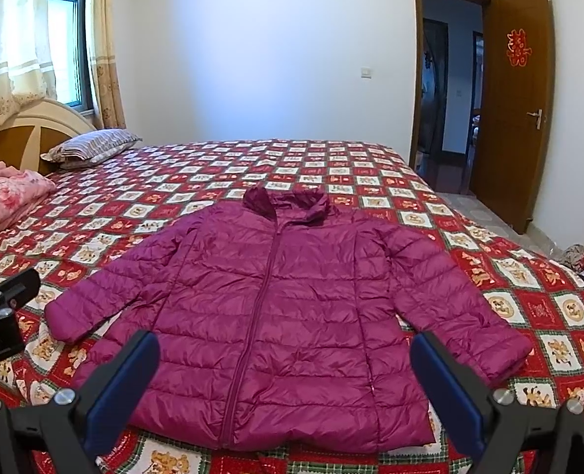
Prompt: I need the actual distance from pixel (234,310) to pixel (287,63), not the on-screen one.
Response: 2.36 m

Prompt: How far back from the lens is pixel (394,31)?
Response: 2.01 m

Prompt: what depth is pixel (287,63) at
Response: 2.20 m

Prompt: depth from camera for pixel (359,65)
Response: 2.18 m

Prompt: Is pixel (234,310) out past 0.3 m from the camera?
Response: yes

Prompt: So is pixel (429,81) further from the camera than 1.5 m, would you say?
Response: yes

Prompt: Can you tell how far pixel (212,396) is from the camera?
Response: 0.30 m

